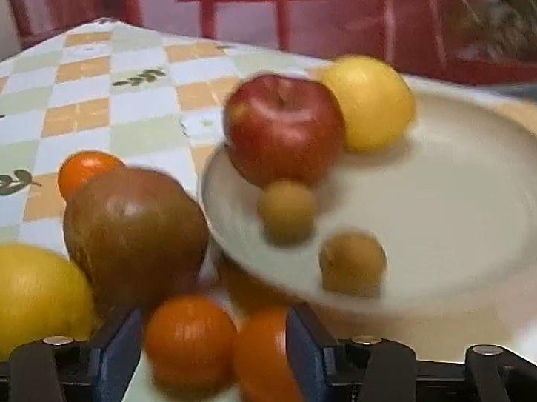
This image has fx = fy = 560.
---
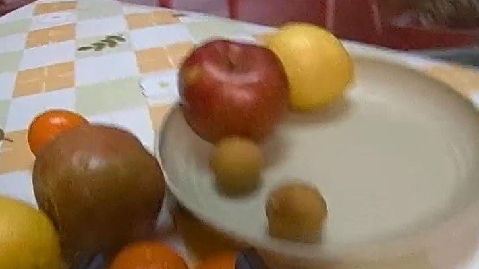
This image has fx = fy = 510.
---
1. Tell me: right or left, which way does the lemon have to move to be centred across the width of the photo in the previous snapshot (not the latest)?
left
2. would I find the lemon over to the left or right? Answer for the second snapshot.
right
